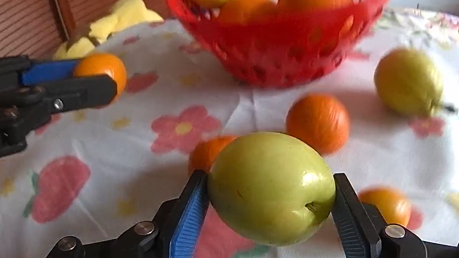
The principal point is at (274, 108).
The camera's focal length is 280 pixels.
Write the position of the small mandarin relative to the camera as x, y, z, in inches, using the axes x right, y forward, z up. 2.5, 5.1, -2.1
The camera defines the axes x right, y forward, z up. What's the position of the yellow pear relative to it in inches? 4.4, 7.9, 0.7
Assuming the axes x right, y forward, z up, what is the location of the yellow-green apple in inches relative to the camera? 0.0, 3.7, -1.2
